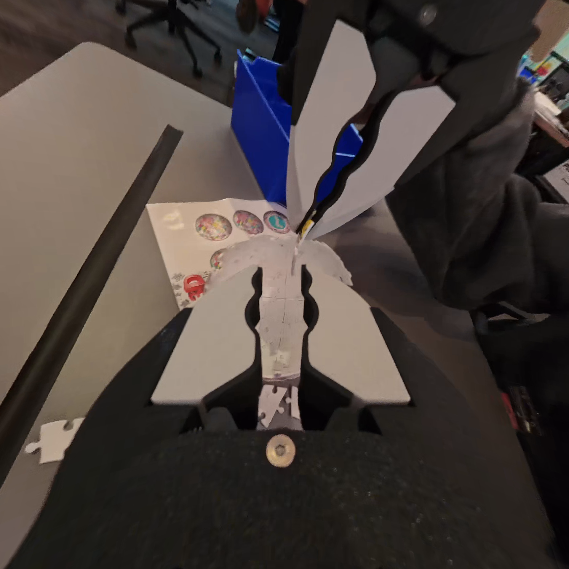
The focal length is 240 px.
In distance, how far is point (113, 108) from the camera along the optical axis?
33.4cm

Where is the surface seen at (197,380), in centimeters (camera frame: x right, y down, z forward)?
(-2.4, 2.7, 6.7)

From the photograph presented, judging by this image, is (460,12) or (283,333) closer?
(460,12)

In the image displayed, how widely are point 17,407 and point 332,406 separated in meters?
0.232

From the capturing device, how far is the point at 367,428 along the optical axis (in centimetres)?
6.3

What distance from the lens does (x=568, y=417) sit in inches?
12.52

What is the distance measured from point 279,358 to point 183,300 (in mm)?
136

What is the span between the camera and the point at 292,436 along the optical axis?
5.1 cm

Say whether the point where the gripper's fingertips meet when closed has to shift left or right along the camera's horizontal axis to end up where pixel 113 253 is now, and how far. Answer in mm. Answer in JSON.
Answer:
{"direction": "left", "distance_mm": 174}

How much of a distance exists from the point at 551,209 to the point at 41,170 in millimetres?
583

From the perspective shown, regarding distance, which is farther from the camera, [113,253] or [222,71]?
[222,71]

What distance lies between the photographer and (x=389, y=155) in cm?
11.8

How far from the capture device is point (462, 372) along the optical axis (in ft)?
1.240

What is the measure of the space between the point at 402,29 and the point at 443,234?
22.2 centimetres

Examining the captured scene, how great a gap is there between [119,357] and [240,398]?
0.190 m

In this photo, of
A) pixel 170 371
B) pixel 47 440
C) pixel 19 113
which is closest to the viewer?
pixel 170 371

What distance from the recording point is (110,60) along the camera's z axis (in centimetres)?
37.7

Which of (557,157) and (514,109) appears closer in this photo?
(514,109)

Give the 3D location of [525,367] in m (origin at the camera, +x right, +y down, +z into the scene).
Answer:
(0.374, 0.129, 0.370)

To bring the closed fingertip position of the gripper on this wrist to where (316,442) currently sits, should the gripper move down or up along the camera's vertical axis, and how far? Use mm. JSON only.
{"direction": "down", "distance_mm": 43}

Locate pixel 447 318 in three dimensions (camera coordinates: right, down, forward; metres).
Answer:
(0.293, 0.061, 0.429)

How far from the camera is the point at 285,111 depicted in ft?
1.507

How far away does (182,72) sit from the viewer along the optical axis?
5.231 feet

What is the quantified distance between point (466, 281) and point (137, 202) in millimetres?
431

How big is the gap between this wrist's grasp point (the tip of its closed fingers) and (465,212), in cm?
21.7

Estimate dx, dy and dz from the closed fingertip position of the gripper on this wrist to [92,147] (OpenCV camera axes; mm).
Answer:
(-234, -158, 149)

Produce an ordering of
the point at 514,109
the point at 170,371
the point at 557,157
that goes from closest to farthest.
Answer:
the point at 170,371
the point at 514,109
the point at 557,157
